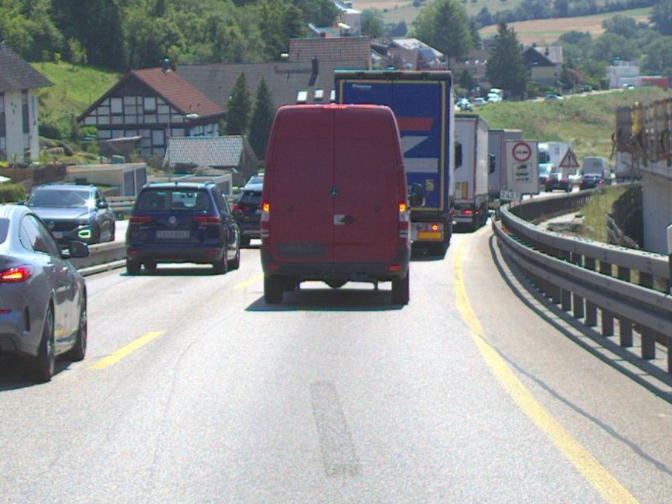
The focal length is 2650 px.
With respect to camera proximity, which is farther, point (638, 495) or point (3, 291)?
point (3, 291)

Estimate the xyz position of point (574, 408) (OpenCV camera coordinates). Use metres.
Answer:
(1.68, 1.09, 18.71)

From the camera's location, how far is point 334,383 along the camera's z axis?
20.9 m

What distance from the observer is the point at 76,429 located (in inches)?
670

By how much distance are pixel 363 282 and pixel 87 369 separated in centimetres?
1313

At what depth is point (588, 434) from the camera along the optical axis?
16.8 meters

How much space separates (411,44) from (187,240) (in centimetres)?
1325

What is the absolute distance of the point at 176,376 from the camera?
21686mm

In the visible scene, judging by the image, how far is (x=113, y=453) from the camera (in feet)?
50.6

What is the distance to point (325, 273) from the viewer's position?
111 ft

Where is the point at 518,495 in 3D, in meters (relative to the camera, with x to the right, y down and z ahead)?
(0.93, 1.24, 13.56)

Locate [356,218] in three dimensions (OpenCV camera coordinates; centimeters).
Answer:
(26, -43, 3397)

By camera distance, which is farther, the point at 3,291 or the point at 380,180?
the point at 380,180

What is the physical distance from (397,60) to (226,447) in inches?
1680

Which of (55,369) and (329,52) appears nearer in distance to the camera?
(55,369)

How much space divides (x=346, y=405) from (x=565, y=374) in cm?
371

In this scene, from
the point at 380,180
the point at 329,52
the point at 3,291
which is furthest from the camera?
the point at 329,52

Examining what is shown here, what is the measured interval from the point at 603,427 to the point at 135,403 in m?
3.59

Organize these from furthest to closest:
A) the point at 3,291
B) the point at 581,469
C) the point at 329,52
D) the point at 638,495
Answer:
1. the point at 329,52
2. the point at 3,291
3. the point at 581,469
4. the point at 638,495

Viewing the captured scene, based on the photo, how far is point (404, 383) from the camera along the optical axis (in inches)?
827

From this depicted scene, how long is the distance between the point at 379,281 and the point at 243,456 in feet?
60.5

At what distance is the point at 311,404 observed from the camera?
746 inches

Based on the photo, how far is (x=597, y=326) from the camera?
3000 cm
